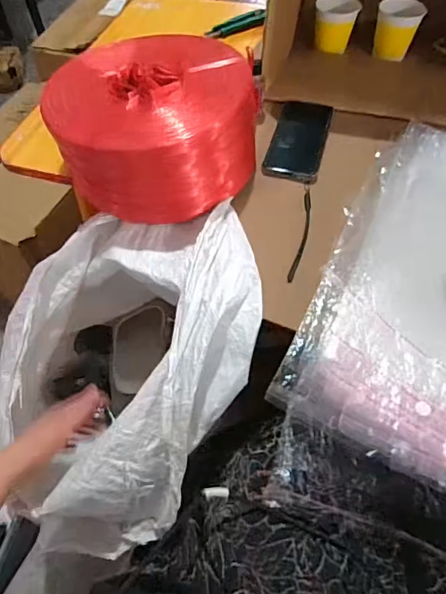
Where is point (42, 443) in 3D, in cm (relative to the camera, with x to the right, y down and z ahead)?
(-19.7, 15.8, 50.8)

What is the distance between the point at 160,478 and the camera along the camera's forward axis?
1.711ft

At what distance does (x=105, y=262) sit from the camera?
59.4 cm

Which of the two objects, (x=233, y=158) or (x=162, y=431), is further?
(x=233, y=158)

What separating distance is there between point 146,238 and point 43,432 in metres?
0.256

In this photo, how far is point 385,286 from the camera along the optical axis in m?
0.509

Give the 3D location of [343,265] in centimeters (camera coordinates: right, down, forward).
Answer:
(13.6, -3.7, 53.1)

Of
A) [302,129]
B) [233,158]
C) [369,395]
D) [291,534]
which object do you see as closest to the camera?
[369,395]

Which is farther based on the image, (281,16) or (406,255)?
(281,16)

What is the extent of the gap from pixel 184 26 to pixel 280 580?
37.36 inches

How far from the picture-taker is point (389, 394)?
0.450 metres

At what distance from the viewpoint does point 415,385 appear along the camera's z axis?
45.6 centimetres

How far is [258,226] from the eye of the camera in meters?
0.604

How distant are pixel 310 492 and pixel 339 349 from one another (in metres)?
0.164

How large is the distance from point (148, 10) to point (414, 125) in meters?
0.666

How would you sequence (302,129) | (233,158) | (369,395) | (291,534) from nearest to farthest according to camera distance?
(369,395), (291,534), (233,158), (302,129)

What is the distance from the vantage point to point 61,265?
615mm

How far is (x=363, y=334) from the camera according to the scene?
47.5 centimetres

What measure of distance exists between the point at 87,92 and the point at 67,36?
96.4 centimetres

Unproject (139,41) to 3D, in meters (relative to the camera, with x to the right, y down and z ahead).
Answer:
(-0.123, -0.375, 0.638)

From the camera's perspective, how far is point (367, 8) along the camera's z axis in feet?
2.825

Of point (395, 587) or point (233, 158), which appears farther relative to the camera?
point (233, 158)
